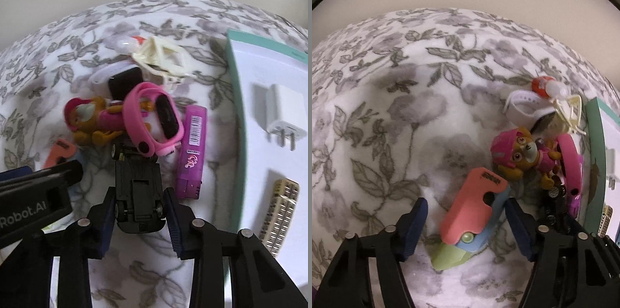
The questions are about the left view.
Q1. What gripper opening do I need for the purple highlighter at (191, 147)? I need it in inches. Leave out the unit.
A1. 0.8

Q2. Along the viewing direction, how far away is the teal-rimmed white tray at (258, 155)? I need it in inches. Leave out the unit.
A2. 4.6

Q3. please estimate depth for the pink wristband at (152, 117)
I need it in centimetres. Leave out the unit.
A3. 13.2

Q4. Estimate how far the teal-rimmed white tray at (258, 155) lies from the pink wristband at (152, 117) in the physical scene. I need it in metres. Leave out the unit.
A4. 0.098

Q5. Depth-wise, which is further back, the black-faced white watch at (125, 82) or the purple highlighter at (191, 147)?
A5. black-faced white watch

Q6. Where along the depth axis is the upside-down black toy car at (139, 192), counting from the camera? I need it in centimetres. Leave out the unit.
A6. 11.0

